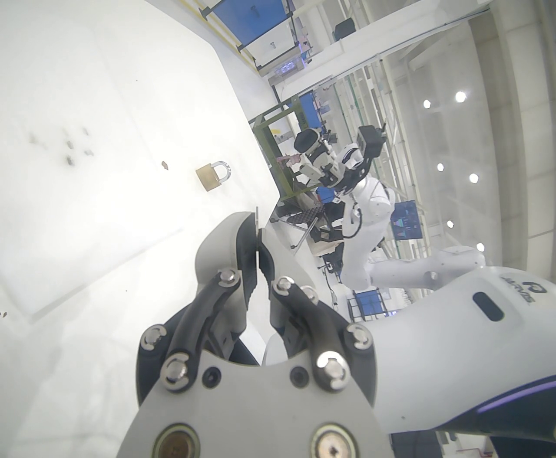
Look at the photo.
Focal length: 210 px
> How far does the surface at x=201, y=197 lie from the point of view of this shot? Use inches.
15.0
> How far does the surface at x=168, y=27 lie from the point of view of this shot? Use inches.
17.8
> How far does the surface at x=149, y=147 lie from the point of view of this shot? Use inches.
11.9
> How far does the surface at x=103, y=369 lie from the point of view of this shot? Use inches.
6.7
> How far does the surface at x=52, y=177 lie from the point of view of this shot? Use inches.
6.9
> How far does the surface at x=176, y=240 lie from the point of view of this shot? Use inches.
11.6
